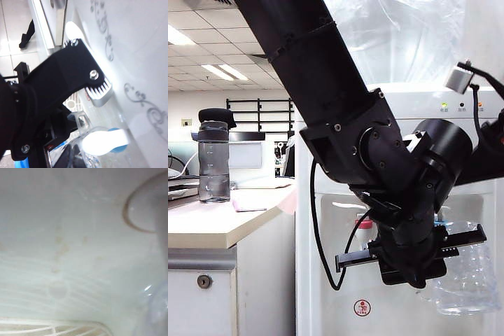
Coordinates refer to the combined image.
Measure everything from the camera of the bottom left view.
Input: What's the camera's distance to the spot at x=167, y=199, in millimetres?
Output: The spot at x=167, y=199 sits about 87 mm away.
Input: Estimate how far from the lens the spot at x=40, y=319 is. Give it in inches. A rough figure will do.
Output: It's about 9 in away.
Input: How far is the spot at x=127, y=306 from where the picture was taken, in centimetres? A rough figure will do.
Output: 20 cm or so.
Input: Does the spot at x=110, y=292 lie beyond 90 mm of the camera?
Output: yes
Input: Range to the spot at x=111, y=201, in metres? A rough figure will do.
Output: Roughly 0.09 m.
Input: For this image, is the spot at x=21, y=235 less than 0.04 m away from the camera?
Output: no
